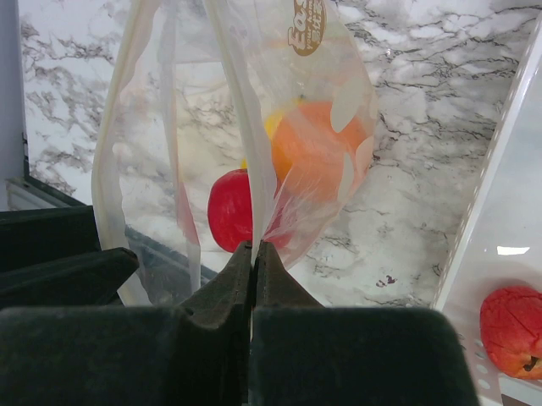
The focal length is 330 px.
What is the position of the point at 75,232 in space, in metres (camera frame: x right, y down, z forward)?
(-0.090, 0.012, 0.150)

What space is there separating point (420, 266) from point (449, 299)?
0.134 ft

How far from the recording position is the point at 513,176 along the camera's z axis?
0.27 metres

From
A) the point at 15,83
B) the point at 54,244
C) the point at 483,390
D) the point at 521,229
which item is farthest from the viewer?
the point at 15,83

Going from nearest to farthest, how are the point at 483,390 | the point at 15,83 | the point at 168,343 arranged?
the point at 168,343 < the point at 483,390 < the point at 15,83

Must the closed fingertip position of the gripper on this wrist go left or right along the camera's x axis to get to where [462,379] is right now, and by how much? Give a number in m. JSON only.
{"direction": "right", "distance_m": 0.023}

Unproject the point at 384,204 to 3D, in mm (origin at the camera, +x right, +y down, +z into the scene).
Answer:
(107, -1, 322)

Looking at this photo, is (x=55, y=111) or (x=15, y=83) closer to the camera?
(x=55, y=111)

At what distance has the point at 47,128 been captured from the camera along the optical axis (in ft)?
1.66

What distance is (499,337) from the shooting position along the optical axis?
0.25 meters

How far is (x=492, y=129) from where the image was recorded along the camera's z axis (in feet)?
0.88

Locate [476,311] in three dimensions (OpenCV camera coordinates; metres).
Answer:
(0.191, 0.100, 0.309)

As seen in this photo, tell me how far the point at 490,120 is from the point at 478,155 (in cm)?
2.9

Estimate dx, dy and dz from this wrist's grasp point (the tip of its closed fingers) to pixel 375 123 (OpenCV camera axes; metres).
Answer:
(0.100, -0.095, 0.156)

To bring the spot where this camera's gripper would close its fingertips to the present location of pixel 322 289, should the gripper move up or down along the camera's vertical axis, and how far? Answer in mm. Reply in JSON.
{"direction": "down", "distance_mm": 76}

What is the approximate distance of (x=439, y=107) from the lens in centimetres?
28.0

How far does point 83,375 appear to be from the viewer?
3.0 centimetres

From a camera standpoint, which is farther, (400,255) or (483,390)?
(400,255)

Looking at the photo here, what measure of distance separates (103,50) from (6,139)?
286 millimetres

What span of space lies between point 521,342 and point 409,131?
7.32 inches

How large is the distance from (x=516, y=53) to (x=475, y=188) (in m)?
0.11

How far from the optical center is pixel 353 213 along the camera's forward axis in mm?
337

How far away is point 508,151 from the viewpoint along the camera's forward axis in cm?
26.4

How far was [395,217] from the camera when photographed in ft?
1.05

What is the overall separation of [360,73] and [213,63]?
0.521 ft

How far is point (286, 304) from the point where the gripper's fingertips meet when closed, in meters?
0.07

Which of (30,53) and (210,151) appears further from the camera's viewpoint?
(30,53)
